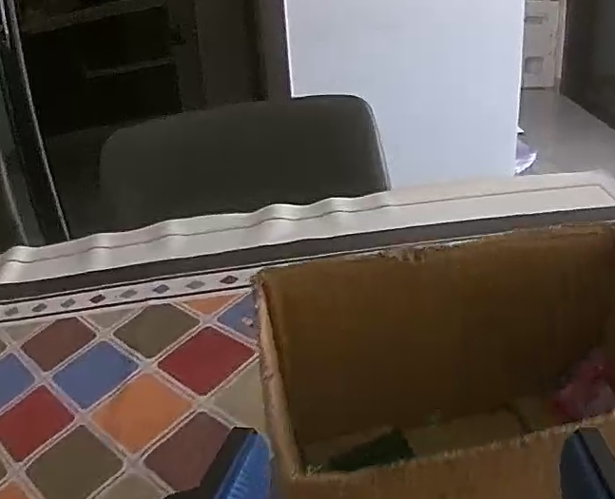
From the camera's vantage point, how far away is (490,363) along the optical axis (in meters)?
0.369

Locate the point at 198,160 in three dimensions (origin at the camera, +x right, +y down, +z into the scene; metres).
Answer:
(-0.142, -0.114, 0.738)

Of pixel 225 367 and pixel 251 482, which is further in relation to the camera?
pixel 225 367

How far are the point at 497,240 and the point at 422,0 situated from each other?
1.172 m

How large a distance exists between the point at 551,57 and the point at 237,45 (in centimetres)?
264.9

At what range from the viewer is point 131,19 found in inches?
119.91

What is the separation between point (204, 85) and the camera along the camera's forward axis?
5.367 feet

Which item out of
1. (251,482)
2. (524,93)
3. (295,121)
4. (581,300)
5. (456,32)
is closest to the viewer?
(251,482)

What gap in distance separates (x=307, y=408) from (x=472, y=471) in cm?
18.1

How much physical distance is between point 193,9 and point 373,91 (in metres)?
0.570

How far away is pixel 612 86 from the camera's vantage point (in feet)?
9.636

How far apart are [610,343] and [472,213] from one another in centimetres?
32.4

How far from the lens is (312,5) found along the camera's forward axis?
130.7cm

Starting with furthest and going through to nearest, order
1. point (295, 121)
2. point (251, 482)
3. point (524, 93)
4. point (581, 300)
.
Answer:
point (524, 93)
point (295, 121)
point (581, 300)
point (251, 482)

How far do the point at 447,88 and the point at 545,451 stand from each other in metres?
1.362

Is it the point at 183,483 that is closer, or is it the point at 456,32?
the point at 183,483

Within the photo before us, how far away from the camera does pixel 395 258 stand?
321 millimetres

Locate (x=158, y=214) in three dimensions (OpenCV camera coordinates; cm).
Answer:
(-19.3, -4.6, 73.7)

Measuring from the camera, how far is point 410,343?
352 mm

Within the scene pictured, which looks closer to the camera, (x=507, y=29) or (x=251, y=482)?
(x=251, y=482)

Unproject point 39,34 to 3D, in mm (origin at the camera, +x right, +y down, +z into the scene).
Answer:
(-1621, -1259, 3034)

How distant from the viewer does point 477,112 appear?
1.481 meters

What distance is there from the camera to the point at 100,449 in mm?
418
